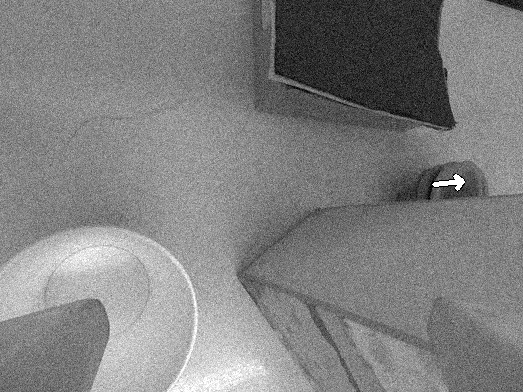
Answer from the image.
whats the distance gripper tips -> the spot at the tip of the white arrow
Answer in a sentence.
That's about 35.7 centimeters.

